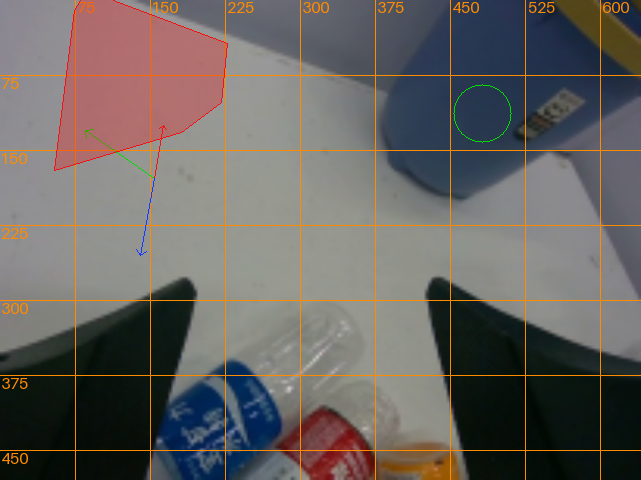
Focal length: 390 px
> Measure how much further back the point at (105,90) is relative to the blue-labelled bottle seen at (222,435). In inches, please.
5.7
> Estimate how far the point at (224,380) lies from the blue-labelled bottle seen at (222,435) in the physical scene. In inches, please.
1.4
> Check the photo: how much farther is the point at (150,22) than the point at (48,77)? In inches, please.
3.7
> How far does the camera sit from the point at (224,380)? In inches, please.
10.3
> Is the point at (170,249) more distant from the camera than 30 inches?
No.
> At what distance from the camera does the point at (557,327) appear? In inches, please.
21.6
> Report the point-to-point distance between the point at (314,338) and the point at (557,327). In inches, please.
16.1
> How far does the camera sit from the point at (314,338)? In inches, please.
12.6
